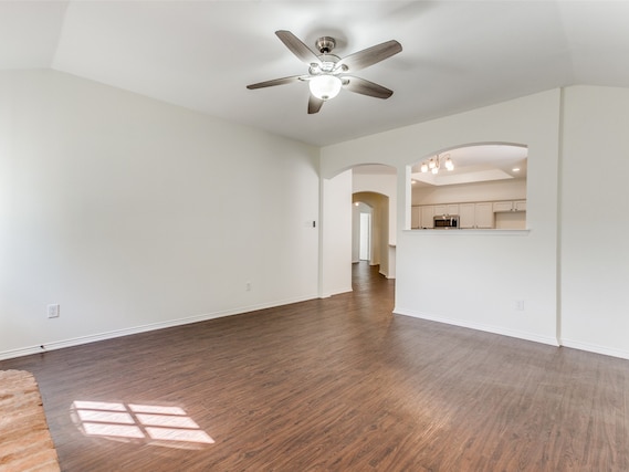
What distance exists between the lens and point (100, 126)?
325 centimetres

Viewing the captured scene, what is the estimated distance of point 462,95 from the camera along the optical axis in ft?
11.4

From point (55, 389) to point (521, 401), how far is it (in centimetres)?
346

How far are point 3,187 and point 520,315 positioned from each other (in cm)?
553

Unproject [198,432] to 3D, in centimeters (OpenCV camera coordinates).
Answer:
(-71, 120, 181)

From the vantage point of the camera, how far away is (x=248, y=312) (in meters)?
4.59

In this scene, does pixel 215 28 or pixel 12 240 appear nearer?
pixel 215 28

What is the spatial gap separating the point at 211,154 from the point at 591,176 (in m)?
4.47

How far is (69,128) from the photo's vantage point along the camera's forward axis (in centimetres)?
306

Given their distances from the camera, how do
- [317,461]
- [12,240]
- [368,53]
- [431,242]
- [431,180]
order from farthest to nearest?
[431,180] > [431,242] > [12,240] > [368,53] > [317,461]

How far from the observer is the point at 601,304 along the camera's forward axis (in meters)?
3.16

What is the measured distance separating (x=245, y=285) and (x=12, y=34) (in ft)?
11.6

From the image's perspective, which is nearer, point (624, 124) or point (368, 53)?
point (368, 53)

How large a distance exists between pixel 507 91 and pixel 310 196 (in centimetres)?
322

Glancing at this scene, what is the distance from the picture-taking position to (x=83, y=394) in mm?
2207

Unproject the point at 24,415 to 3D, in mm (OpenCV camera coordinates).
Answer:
(-1210, 748, 1229)

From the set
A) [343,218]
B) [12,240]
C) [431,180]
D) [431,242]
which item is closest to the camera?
[12,240]

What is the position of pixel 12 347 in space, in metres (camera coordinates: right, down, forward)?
(-2.84, 1.05, 2.77)

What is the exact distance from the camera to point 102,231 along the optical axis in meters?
3.26

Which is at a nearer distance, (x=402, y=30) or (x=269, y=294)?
(x=402, y=30)

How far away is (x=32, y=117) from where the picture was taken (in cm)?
286

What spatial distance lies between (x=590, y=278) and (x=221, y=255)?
4.36 m

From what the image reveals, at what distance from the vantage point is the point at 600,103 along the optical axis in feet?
10.4
